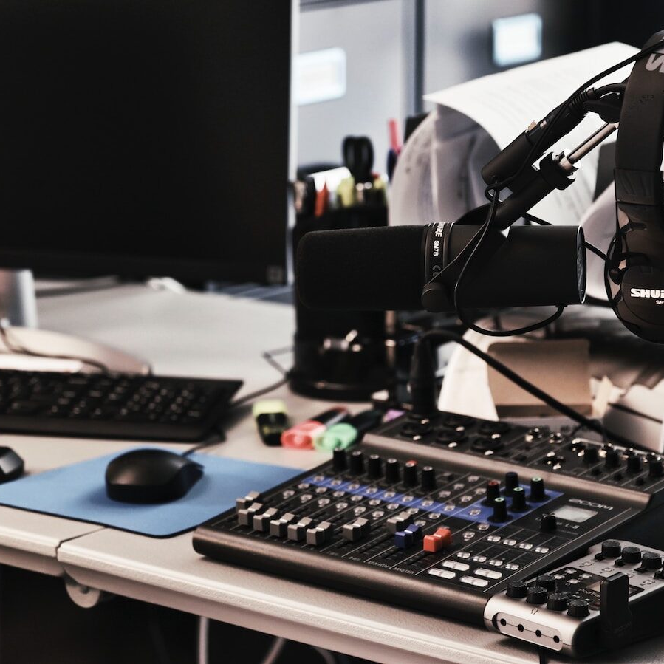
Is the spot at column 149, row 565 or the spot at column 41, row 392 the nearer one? The spot at column 149, row 565.
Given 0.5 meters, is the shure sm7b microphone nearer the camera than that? No.
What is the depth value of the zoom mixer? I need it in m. 1.27 meters.
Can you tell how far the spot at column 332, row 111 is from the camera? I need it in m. 1.80 meters.
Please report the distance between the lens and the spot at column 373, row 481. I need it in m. 1.33 meters.
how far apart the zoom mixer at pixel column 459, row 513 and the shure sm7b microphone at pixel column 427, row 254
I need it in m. 0.21 meters.
